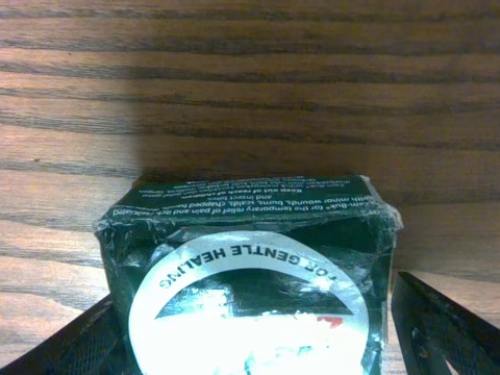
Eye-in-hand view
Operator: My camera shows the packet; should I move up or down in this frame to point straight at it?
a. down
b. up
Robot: b. up
